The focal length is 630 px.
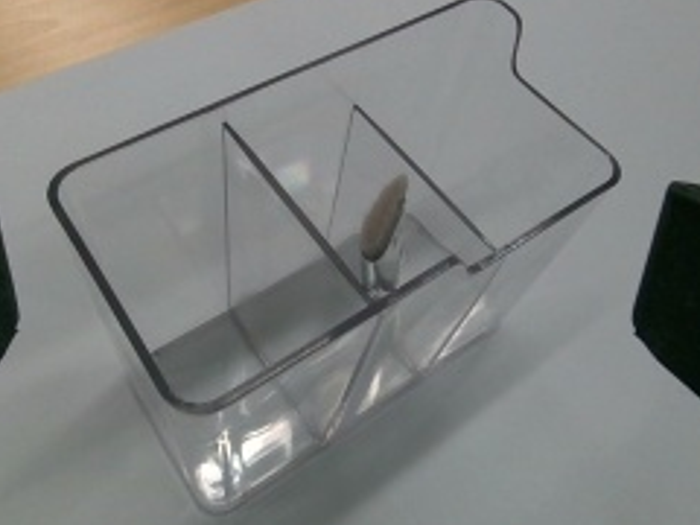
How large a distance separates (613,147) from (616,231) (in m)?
0.05

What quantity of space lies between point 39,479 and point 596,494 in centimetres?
17.6

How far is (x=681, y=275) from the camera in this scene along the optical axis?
8.7 cm

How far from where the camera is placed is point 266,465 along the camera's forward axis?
0.18m

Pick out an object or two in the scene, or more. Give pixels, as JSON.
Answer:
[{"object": "clear plastic organiser box", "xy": [153, 179]}, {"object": "thin metal shank", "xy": [374, 272]}]

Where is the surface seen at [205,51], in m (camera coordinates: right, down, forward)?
(-0.070, -0.102, 0.297)

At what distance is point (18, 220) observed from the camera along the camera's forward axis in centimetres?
23.1

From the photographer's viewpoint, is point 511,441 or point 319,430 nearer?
point 319,430

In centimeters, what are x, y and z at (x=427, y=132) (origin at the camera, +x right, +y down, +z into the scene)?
(2.4, -4.2, 20.9)

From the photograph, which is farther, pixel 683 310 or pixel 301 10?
pixel 301 10

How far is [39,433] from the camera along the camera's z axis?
19.2 cm

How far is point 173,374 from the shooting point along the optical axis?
8.18 inches

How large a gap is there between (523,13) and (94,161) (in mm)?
282

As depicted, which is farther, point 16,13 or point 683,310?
point 16,13

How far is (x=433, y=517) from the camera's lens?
199 millimetres

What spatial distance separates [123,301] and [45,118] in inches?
5.12

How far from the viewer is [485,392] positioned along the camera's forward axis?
0.22 metres

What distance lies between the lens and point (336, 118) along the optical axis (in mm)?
174
